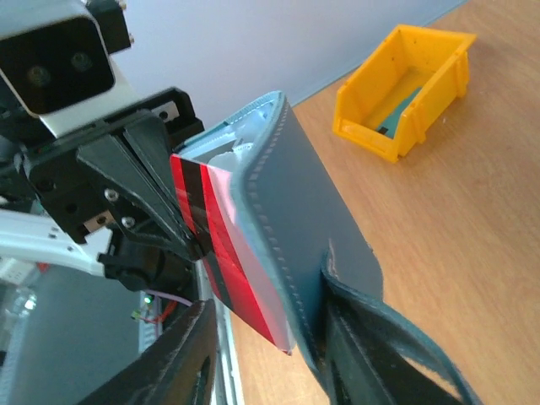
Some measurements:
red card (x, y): (221,253)
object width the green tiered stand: Not in the image.
